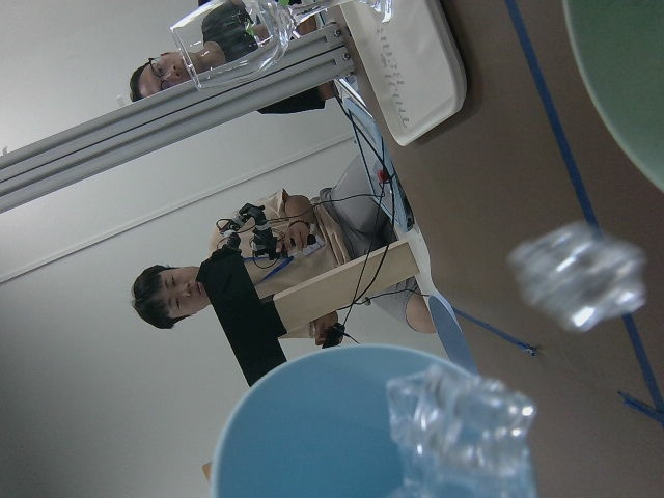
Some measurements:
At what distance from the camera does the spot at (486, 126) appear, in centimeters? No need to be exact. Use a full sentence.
The distance from the camera to the spot at (486, 126) is 37 centimeters.
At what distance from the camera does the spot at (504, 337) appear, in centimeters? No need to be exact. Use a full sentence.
The distance from the camera to the spot at (504, 337) is 53 centimeters.
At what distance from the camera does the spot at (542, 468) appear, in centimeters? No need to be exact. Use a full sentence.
The distance from the camera to the spot at (542, 468) is 61 centimeters.
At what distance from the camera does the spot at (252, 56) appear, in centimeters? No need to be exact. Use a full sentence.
The distance from the camera to the spot at (252, 56) is 44 centimeters.
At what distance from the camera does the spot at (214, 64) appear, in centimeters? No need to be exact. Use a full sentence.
The distance from the camera to the spot at (214, 64) is 44 centimeters.
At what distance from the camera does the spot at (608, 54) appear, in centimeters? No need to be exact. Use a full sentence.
The distance from the camera to the spot at (608, 54) is 16 centimeters.
